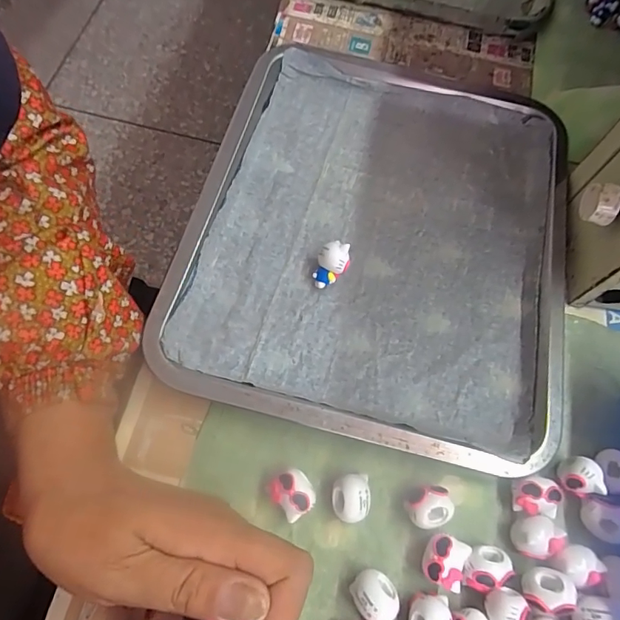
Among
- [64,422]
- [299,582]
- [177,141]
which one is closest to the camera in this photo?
[299,582]

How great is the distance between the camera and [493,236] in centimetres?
35.6

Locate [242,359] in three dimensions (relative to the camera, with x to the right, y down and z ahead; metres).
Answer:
(-0.044, 0.032, 0.303)

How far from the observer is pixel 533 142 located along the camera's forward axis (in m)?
0.38

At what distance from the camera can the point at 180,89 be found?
4.485 ft

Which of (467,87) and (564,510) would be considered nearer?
(564,510)

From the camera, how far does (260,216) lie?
1.145 feet

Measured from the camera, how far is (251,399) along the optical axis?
10.80 inches

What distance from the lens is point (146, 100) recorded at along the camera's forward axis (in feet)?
4.41

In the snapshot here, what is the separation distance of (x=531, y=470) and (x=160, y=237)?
1078 mm

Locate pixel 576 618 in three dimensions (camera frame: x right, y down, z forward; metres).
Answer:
(0.142, 0.165, 0.248)

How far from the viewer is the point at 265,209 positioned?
351 mm

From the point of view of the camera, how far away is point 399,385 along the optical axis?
30.4 cm

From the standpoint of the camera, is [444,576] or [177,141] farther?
[177,141]

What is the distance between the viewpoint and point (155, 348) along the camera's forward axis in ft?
0.92

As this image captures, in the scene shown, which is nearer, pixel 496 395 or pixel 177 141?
pixel 496 395

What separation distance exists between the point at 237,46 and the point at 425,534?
1.56m

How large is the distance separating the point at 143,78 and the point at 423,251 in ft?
4.32

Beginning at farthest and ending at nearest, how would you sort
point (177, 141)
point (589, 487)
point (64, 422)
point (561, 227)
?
1. point (177, 141)
2. point (561, 227)
3. point (589, 487)
4. point (64, 422)

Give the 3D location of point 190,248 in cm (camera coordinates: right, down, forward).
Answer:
(-7.9, -4.1, 30.9)

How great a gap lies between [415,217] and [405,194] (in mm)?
22

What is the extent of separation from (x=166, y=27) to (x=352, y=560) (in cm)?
162.9

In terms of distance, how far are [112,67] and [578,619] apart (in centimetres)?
160.5
